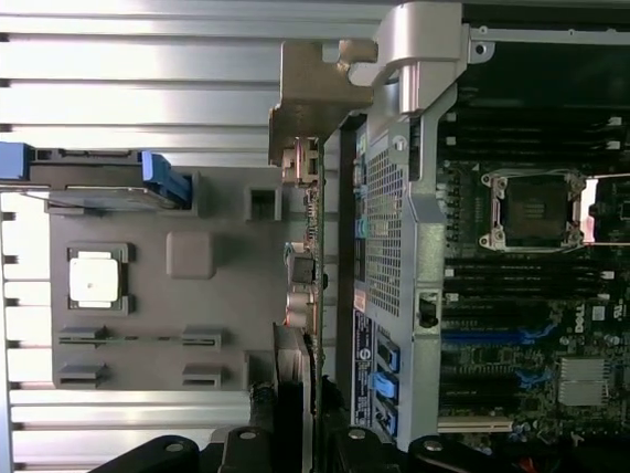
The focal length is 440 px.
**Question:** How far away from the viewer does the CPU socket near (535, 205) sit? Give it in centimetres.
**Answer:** That's 39.2 centimetres.

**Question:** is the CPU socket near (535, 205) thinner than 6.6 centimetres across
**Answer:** No

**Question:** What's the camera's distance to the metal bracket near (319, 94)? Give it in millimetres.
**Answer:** Close to 116 millimetres.

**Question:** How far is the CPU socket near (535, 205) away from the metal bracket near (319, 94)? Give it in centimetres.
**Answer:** That's roughly 35.6 centimetres.

